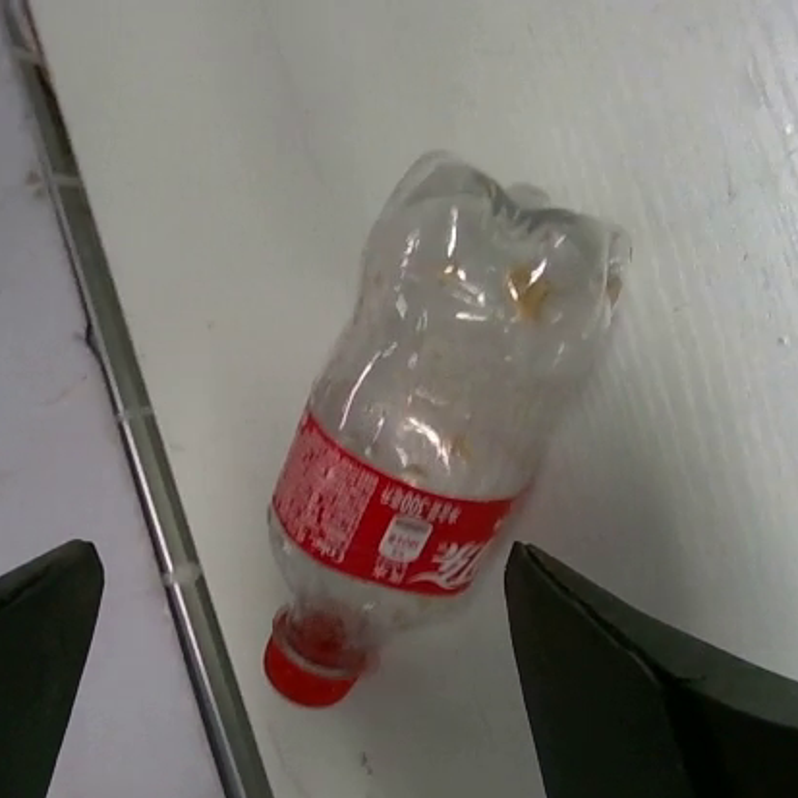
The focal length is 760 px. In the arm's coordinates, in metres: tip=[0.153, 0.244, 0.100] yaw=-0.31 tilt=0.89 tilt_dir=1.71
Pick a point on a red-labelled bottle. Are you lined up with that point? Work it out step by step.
Red-labelled bottle: pixel (431, 464)
Going straight down, the gripper lands at: (378, 530)
Error right in the image ≈ 0.012 m
Error up in the image ≈ 0.015 m
Image right, in the arm's axes = (cos(yaw), sin(yaw)) = (cos(-0.31), sin(-0.31)) = (0.952, -0.305)
Image up, in the arm's axes = (-sin(yaw), cos(yaw)) = (0.305, 0.952)
Move = error right × image right + error up × image up = 0.012 × (0.952, -0.305) + 0.015 × (0.305, 0.952) = (0.016, 0.011) m
Target = tip + move = (0.153, 0.244) + (0.016, 0.011) = (0.169, 0.255) m
Distance to move = √(0.016² + 0.011²) = 0.019 m
Lined up (within 0.02 m)? 0.019 < 0.02, so yes
